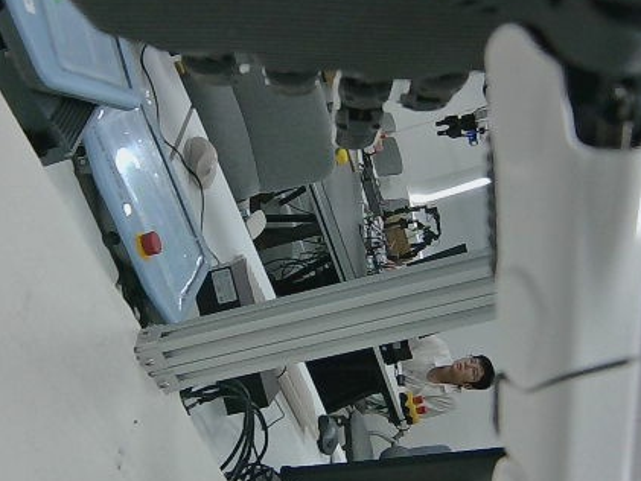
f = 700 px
I'd like to know how much farther the surface at column 544, row 233 is than the surface at column 594, row 2 from where the camera is. In centimetres, please. Reply in plain English.
About 5.6 cm further away.
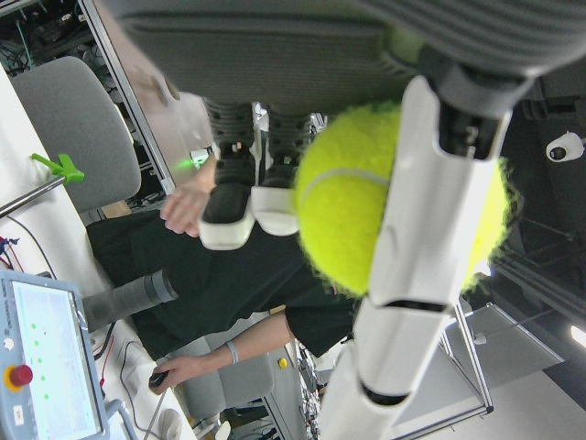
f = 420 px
I'd like to know how much farther the surface at column 333, row 424 is than the surface at column 450, row 225 from where the camera is. In centimetres, please. Reply in plain English.
About 2.4 cm further away.
